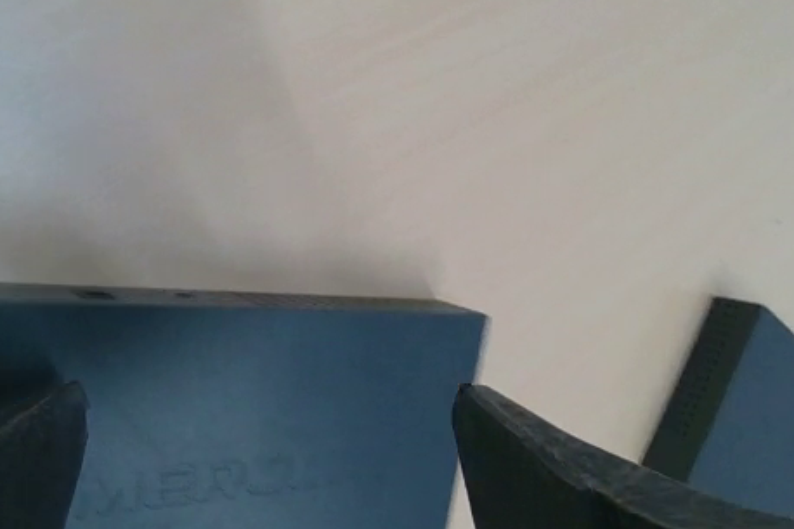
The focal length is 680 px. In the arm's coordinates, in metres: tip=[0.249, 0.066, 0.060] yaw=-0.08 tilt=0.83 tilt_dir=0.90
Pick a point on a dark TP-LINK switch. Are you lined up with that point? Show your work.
Dark TP-LINK switch: at (754, 408)
Spot straight below the gripper: (207, 361)
Gap right in the picture: about 0.295 m
Gap up in the picture: about -0.071 m
Picture right, in the arm's axes = (cos(yaw), sin(yaw)) = (cos(-0.08), sin(-0.08)) = (0.997, -0.080)
Picture up, in the arm's axes = (-sin(yaw), cos(yaw)) = (0.080, 0.997)
Move = gap right * picture right + gap up * picture up = 0.295 * (0.997, -0.080) + (-0.071) * (0.080, 0.997) = (0.288, -0.094) m
Target = tip + move = (0.249, 0.066) + (0.288, -0.094) = (0.537, -0.028) m
Length of the move = sqrt(0.288^2 + (-0.094)^2) = 0.303 m
Lined up (within 0.02 m)? 0.303 >= 0.02, so no
